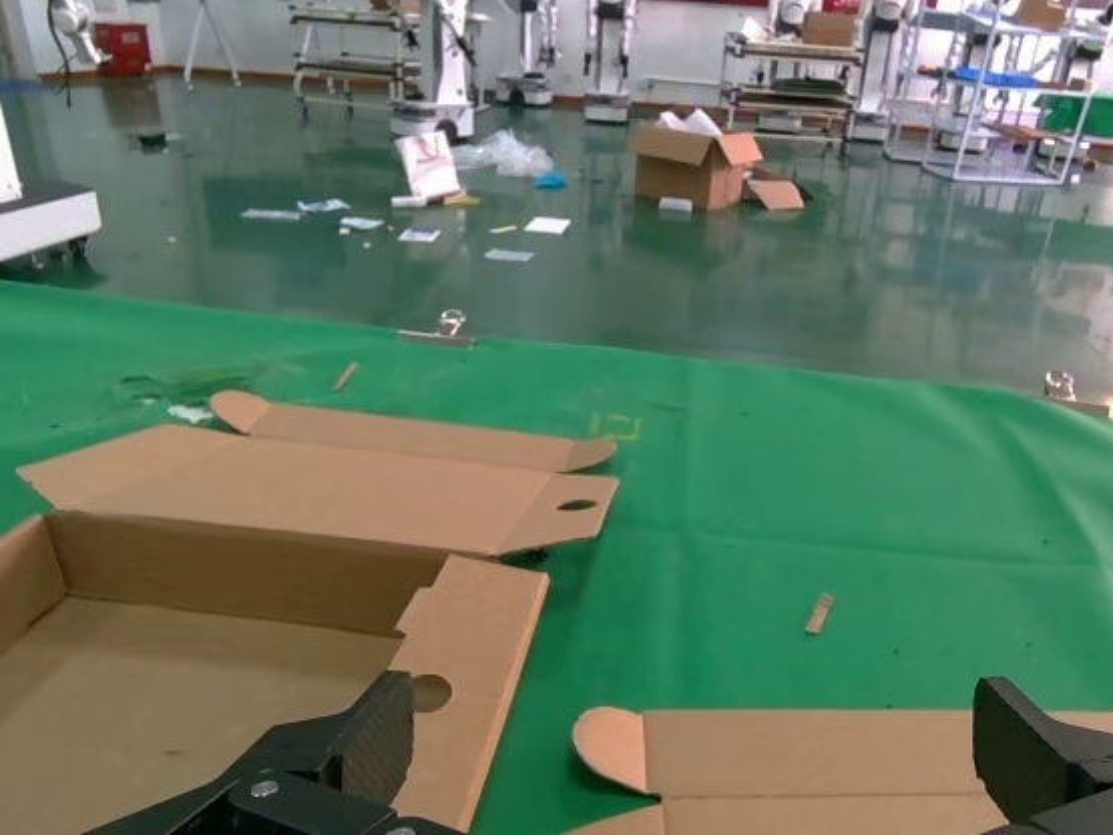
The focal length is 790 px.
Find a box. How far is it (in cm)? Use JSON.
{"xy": [694, 167], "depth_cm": 400.3}
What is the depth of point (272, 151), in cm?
457.4
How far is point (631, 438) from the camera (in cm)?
61.8
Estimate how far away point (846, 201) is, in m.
4.41
